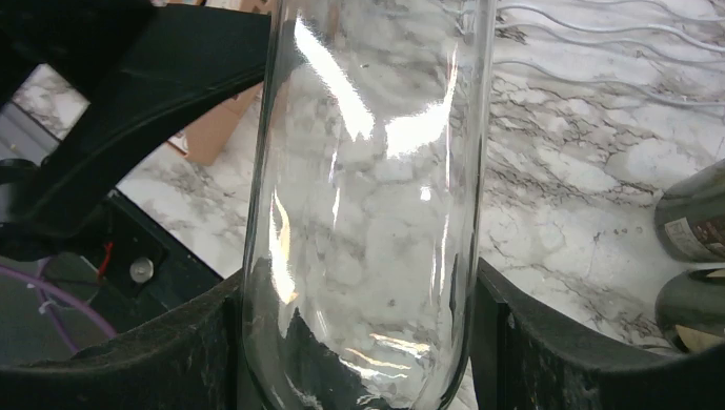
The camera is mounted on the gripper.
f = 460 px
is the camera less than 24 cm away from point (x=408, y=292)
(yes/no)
yes

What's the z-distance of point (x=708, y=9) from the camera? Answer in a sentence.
I'd say 39.9 cm.

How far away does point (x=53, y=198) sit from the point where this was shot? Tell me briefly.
About 16.1 cm.

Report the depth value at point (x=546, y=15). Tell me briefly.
Depth: 44.1 cm.

